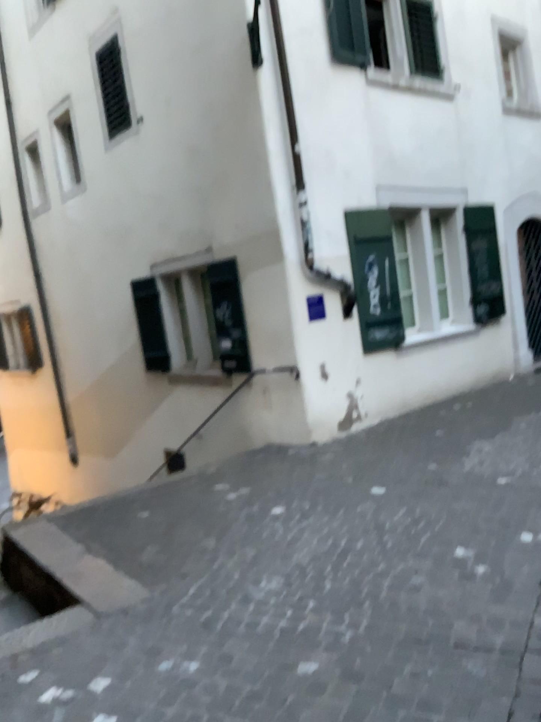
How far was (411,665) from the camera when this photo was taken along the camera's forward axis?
2543 mm

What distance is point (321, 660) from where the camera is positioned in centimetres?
265

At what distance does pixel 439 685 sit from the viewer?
240cm

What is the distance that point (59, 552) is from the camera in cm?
449

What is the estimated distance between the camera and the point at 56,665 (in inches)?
113

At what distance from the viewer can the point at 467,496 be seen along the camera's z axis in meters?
4.57

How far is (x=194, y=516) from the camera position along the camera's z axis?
16.0 ft

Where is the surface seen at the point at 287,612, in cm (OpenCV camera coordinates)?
(9, 133, 312)

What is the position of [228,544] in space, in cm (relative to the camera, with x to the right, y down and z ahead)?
(-28, 131, 417)

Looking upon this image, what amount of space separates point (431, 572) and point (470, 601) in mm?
368

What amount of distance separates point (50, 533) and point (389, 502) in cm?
274

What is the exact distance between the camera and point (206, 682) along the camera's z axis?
101 inches

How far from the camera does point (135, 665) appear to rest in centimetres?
278

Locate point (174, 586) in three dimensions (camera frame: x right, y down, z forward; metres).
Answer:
(-0.56, 1.39, 3.63)
